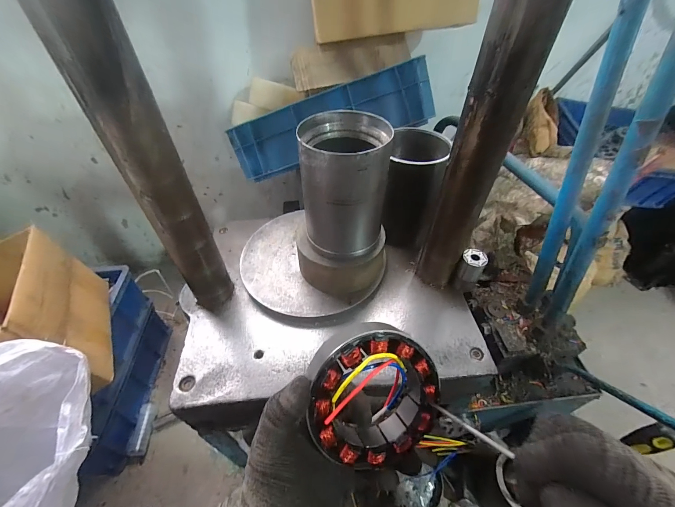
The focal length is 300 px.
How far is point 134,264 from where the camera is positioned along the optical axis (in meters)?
1.199

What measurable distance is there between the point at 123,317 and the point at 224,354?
45.7cm

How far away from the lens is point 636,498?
0.153 meters

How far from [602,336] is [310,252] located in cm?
103.2

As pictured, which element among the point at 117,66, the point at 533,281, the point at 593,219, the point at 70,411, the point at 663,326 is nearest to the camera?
the point at 117,66

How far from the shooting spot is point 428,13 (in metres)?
0.590

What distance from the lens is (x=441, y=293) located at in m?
0.521

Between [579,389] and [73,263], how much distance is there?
107.3cm

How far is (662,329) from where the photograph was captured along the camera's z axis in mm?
950

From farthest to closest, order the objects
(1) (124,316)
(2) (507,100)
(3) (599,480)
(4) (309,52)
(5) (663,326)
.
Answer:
(5) (663,326) → (1) (124,316) → (4) (309,52) → (2) (507,100) → (3) (599,480)

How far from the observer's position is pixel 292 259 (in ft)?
1.802

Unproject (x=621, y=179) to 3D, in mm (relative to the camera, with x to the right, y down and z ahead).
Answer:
(343, -90, 362)

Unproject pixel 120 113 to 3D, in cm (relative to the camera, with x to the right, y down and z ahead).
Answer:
(-20.7, -13.4, 28.6)

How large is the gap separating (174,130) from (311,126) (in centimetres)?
66.4

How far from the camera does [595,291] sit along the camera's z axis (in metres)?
0.986

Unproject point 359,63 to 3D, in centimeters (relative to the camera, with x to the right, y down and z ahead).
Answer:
(4.5, -38.1, 60.3)

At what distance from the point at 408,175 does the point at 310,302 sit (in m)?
0.280

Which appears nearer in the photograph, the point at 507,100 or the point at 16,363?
the point at 507,100

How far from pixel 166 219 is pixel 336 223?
22.1 centimetres

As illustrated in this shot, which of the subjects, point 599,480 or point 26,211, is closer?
point 599,480

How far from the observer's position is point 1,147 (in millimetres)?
847

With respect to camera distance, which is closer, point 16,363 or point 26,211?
point 16,363

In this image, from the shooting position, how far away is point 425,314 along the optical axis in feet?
1.624
